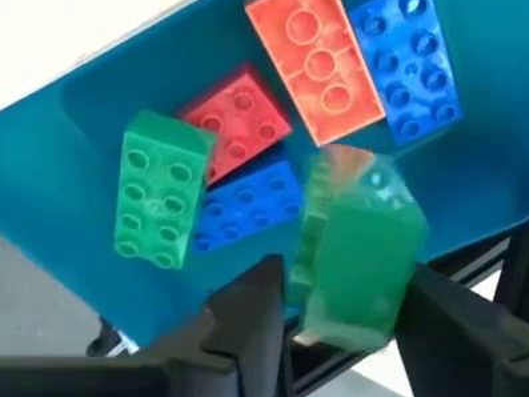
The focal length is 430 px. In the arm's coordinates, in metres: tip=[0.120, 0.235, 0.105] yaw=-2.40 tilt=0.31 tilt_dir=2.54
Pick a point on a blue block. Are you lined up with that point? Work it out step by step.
Blue block: at (413, 55)
Going straight down, the gripper lands at: (341, 267)
Gap right in the picture: about 0.040 m
Gap up in the picture: about 0.022 m
Picture right, in the arm's axes = (cos(yaw), sin(yaw)) = (cos(-2.40), sin(-2.40)) = (-0.737, -0.675)
Picture up, in the arm's axes = (-sin(yaw), cos(yaw)) = (0.675, -0.737)
Move = gap right * picture right + gap up * picture up = 0.040 * (-0.737, -0.675) + 0.022 * (0.675, -0.737) = (-0.015, -0.043) m
New position = tip + move = (0.120, 0.235) + (-0.015, -0.043) = (0.105, 0.192) m
Distance to move = sqrt((-0.015)^2 + (-0.043)^2) = 0.046 m
Lined up (within 0.02 m)? 0.046 >= 0.02, so no
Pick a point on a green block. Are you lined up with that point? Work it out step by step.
Green block: at (359, 252)
Going straight down, the gripper lands at: (341, 267)
Gap right in the picture: about 0.000 m
Gap up in the picture: about 0.022 m
Picture right, in the arm's axes = (cos(yaw), sin(yaw)) = (cos(-2.40), sin(-2.40)) = (-0.737, -0.675)
Picture up, in the arm's axes = (-sin(yaw), cos(yaw)) = (0.675, -0.737)
Move = gap right * picture right + gap up * picture up = 0.000 * (-0.737, -0.675) + 0.022 * (0.675, -0.737) = (0.015, -0.016) m
New position = tip + move = (0.120, 0.235) + (0.015, -0.016) = (0.135, 0.219) m
Distance to move = sqrt(0.015^2 + (-0.016)^2) = 0.022 m
Lined up (within 0.02 m)? 0.022 >= 0.02, so no
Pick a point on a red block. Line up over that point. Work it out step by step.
Red block: at (228, 120)
Going straight down, the gripper lands at: (341, 267)
Gap right in the picture: about -0.034 m
Gap up in the picture: about -0.004 m
Picture right, in the arm's axes = (cos(yaw), sin(yaw)) = (cos(-2.40), sin(-2.40)) = (-0.737, -0.675)
Picture up, in the arm's axes = (-sin(yaw), cos(yaw)) = (0.675, -0.737)
Move = gap right * picture right + gap up * picture up = -0.034 * (-0.737, -0.675) + (-0.004) * (0.675, -0.737) = (0.022, 0.026) m
New position = tip + move = (0.120, 0.235) + (0.022, 0.026) = (0.142, 0.261) m
Distance to move = sqrt(0.022^2 + 0.026^2) = 0.034 m
Lined up before moving (within 0.02 m)? 0.034 >= 0.02, so no
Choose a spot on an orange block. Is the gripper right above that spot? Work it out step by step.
Orange block: at (315, 51)
Going straight down, the gripper lands at: (341, 267)
Gap right in the picture: about 0.000 m
Gap up in the picture: about 0.027 m
Picture right, in the arm's axes = (cos(yaw), sin(yaw)) = (cos(-2.40), sin(-2.40)) = (-0.737, -0.675)
Picture up, in the arm's axes = (-sin(yaw), cos(yaw)) = (0.675, -0.737)
Move = gap right * picture right + gap up * picture up = 0.000 * (-0.737, -0.675) + 0.027 * (0.675, -0.737) = (0.018, -0.020) m
New position = tip + move = (0.120, 0.235) + (0.018, -0.020) = (0.138, 0.215) m
Distance to move = sqrt(0.018^2 + (-0.020)^2) = 0.027 m
Lined up (within 0.02 m)? 0.027 >= 0.02, so no
